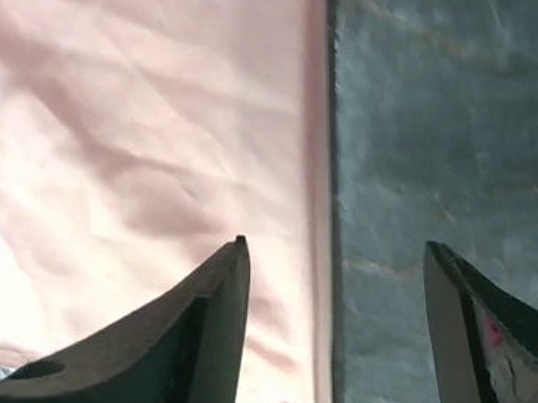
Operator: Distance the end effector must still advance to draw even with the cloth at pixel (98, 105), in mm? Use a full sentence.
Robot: The forward distance from the fingertips along the gripper's axis to the cloth at pixel (98, 105) is 81 millimeters.
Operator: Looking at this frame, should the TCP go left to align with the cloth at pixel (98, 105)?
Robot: Yes.
